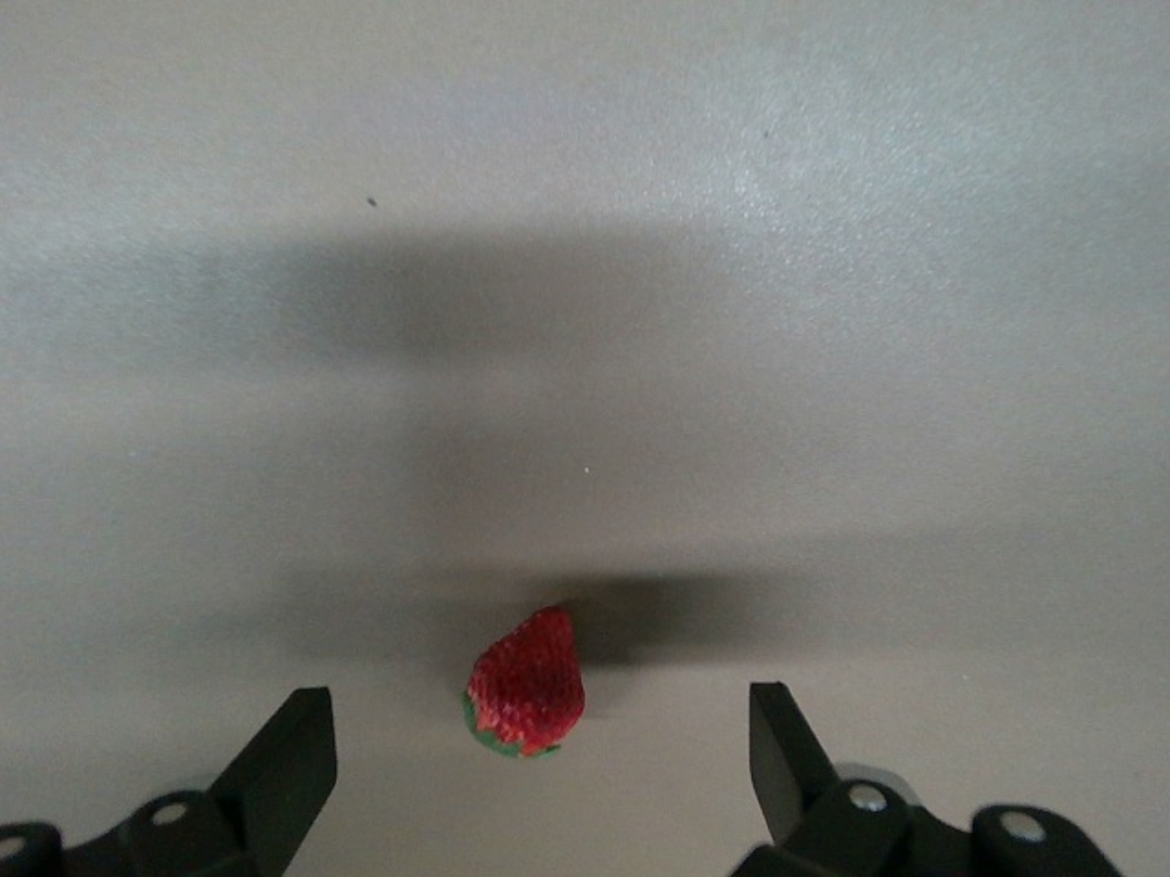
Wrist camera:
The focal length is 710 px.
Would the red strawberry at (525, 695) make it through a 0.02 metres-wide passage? no
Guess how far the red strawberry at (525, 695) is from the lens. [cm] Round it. 18 centimetres
